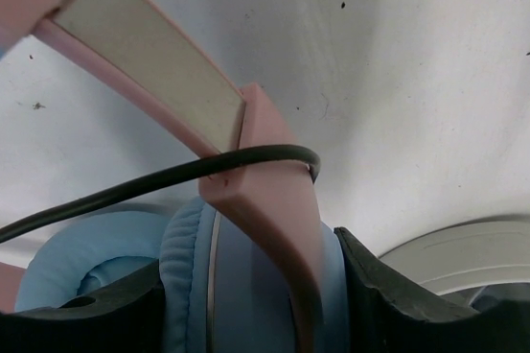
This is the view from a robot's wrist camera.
How far do I shift left or right to line up with the headphones at <229, 345> in m? Leave out the unit. Positive means right. -0.008
What's the distance to the headphones at <229, 345> from the camera position in m? Leave out the unit. 0.085
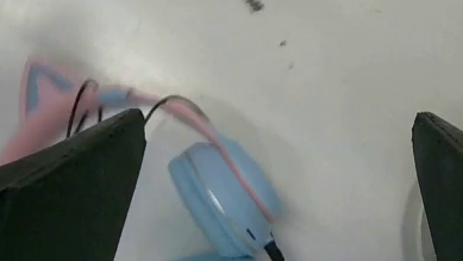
How far do I shift left or right to line up with the cat ear in m? Leave out the unit. Use signs: + is right. -0.180
What's the distance to the cat ear from the camera position in m? Leave out the unit. 0.348
